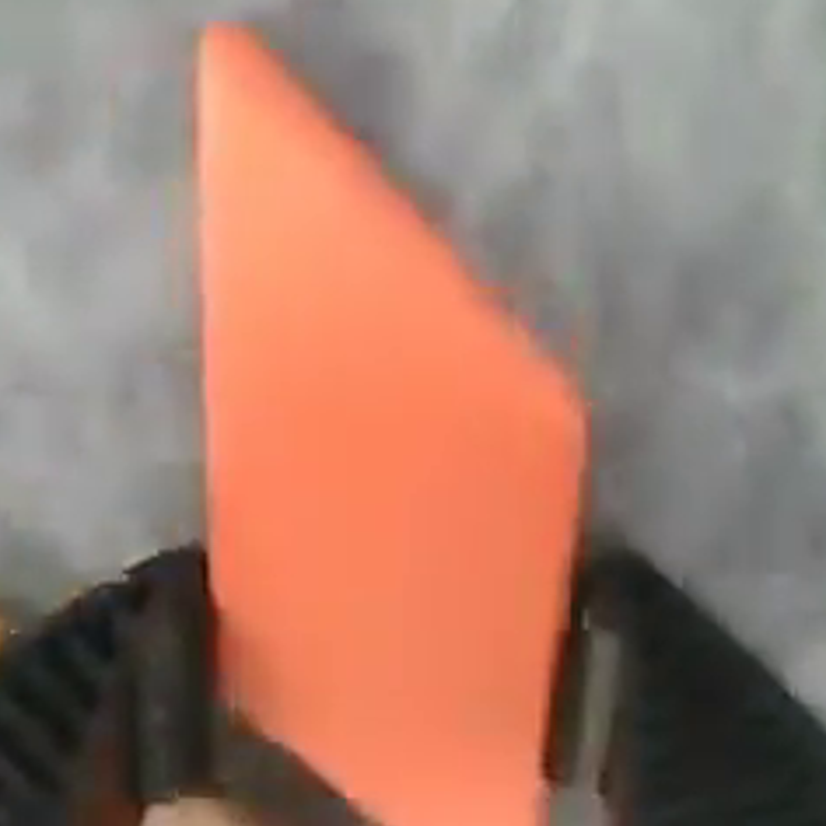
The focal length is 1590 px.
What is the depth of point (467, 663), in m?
0.11
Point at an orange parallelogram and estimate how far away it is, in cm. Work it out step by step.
Pixel: (397, 435)
Opposite edges: (206, 484), (584, 472)
Span in the image = sqrt((584 - 206)**2 + (484 - 472)**2) = 378 px
Actual span ~ 2.6 cm
Depth = focal length * actual span / span in the image = 1590 * 2.6 / 378 = 10.9 cm
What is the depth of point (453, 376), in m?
0.10
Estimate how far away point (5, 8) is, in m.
0.10
